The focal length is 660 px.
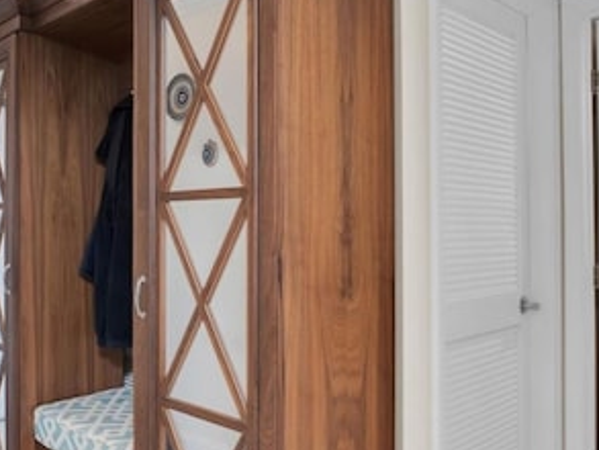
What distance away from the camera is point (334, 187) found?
1.68 m

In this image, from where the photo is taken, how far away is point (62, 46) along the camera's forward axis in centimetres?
258

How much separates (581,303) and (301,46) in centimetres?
176

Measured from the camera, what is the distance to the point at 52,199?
101 inches

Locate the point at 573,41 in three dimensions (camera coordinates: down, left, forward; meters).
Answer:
(-0.74, -1.09, 2.78)

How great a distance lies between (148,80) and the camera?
1838mm

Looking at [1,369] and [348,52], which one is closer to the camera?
[348,52]

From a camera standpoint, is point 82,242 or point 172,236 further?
point 82,242

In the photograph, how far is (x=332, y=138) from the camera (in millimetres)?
1669

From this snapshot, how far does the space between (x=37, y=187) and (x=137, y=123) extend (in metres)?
0.87

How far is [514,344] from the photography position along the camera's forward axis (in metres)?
2.69

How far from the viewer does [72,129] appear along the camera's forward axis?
2617 mm

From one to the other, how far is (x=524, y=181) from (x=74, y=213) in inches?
71.8

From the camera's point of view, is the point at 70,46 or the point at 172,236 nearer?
the point at 172,236

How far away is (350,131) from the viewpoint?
68.2 inches

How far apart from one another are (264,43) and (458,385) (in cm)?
143

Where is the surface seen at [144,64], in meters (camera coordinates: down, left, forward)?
(-0.46, 0.45, 1.84)

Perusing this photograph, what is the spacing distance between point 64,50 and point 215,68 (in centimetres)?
120

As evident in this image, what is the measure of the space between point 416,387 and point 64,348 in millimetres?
1445

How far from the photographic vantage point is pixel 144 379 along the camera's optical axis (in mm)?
1851

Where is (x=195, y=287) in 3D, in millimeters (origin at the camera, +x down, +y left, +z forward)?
(164, 280, 1735)
